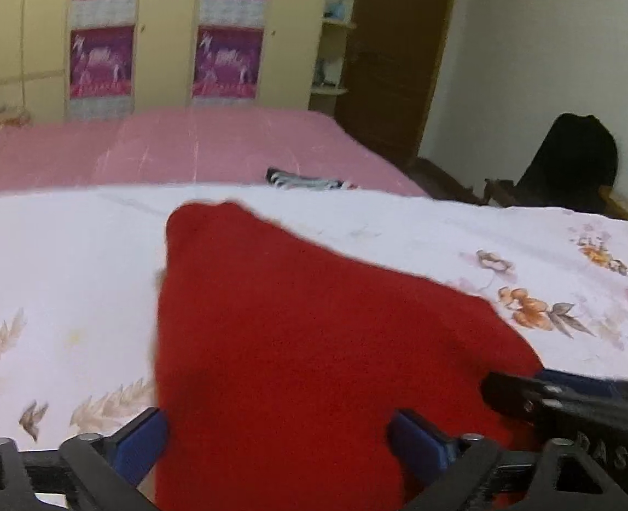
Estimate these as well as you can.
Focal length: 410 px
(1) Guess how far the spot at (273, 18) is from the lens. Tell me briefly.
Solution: 2.205 meters, roughly.
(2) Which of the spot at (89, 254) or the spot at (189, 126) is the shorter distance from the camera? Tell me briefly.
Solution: Looks like the spot at (89, 254).
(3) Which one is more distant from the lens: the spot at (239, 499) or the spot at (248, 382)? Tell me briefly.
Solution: The spot at (248, 382) is the farther one.
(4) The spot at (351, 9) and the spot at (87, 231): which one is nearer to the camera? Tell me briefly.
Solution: the spot at (87, 231)
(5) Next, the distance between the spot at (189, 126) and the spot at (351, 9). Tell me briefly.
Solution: 1.961 meters or so.
